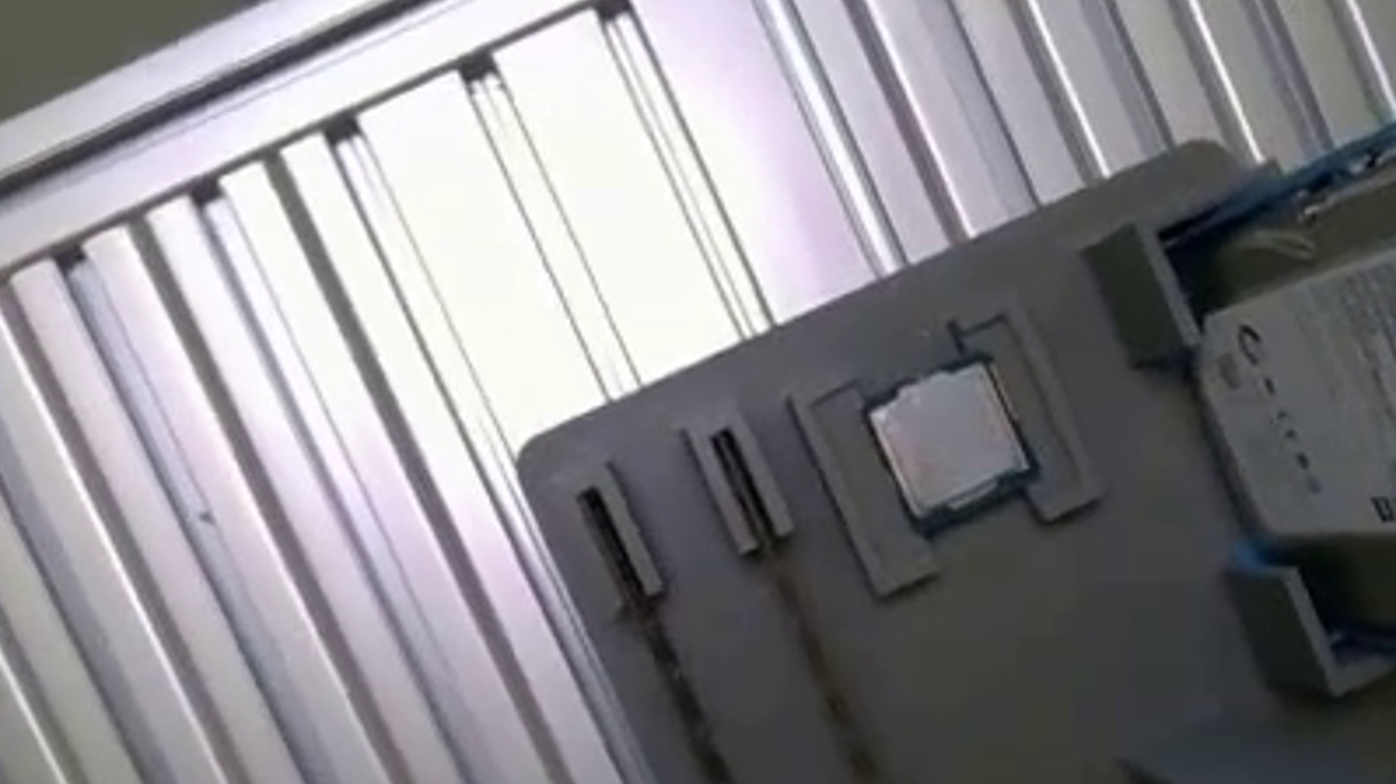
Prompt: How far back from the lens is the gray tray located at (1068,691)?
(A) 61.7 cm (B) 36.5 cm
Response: B

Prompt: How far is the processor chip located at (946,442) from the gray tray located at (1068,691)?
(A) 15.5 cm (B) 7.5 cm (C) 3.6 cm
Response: B

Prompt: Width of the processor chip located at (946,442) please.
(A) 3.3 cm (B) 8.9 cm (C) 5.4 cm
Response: A

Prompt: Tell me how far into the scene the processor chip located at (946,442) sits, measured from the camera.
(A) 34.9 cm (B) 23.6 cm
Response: A

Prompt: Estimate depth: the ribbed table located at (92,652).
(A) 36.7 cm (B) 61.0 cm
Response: A

